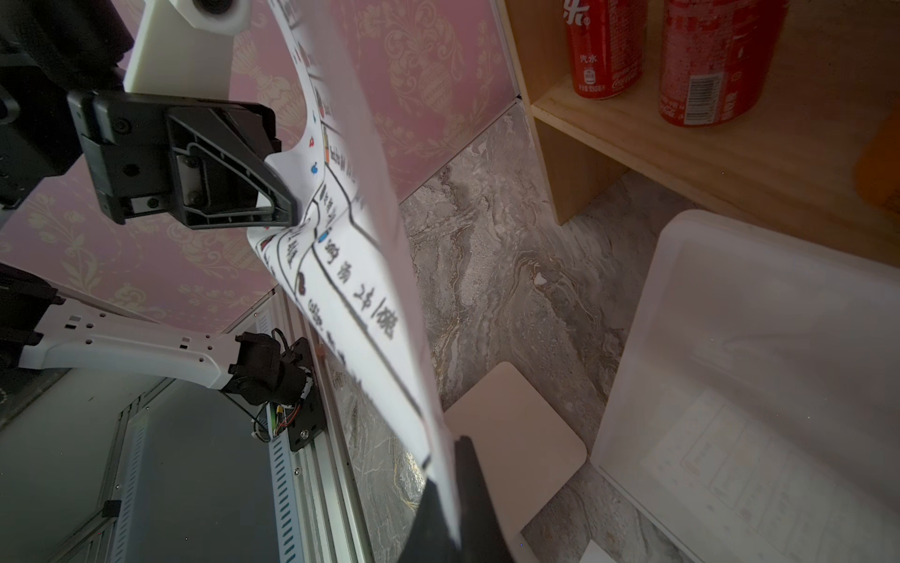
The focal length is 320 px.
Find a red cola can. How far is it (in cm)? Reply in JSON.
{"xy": [607, 24], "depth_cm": 25.6}
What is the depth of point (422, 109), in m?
0.72
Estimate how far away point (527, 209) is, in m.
0.57
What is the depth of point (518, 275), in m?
0.51
